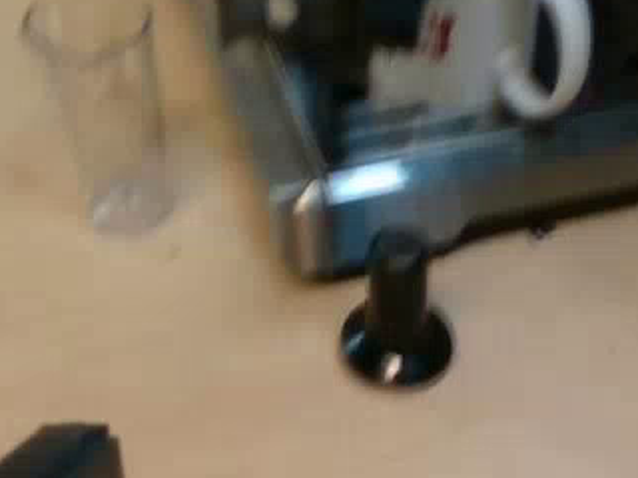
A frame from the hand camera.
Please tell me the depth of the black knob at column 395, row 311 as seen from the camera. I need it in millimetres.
493 mm
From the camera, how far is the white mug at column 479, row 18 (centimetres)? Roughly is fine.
52 cm
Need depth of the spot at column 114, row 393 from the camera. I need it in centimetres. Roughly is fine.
52 cm
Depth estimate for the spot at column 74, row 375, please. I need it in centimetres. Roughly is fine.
53 cm
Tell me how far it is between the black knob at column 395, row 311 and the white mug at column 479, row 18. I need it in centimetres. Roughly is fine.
14 cm
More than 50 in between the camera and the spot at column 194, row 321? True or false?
False
